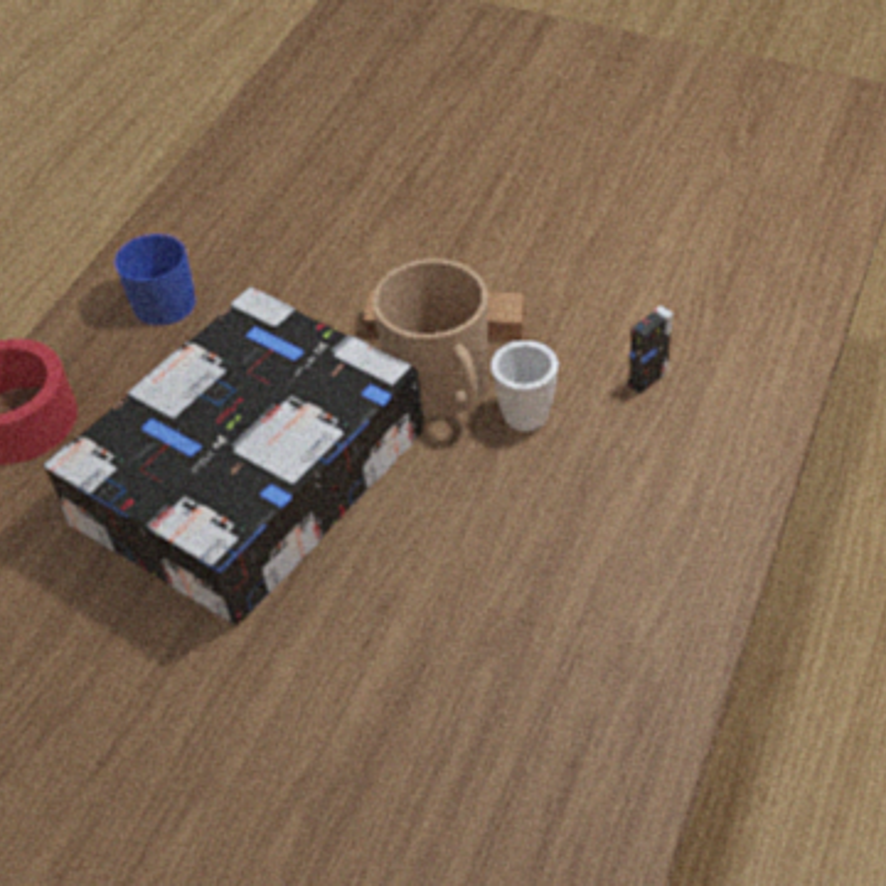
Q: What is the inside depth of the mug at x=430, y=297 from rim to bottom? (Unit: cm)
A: 9.7
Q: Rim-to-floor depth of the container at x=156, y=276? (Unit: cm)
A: 5.1
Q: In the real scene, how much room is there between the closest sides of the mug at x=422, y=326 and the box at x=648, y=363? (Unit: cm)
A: 11.8
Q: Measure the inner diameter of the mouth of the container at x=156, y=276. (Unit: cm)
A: 5.9
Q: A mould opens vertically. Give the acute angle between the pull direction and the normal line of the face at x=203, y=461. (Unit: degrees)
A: 0
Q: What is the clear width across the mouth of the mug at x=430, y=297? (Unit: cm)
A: 8.6
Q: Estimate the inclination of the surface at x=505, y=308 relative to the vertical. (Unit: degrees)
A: 88
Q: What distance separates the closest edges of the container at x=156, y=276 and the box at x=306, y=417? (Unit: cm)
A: 8.4
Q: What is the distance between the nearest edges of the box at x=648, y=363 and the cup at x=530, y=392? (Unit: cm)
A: 6.6
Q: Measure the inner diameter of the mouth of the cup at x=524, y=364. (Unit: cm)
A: 4.5
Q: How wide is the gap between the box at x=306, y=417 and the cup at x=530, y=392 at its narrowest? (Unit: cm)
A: 6.0
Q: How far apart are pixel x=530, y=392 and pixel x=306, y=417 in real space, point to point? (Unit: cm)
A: 17.9
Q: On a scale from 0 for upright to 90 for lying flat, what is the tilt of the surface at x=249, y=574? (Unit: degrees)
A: 0
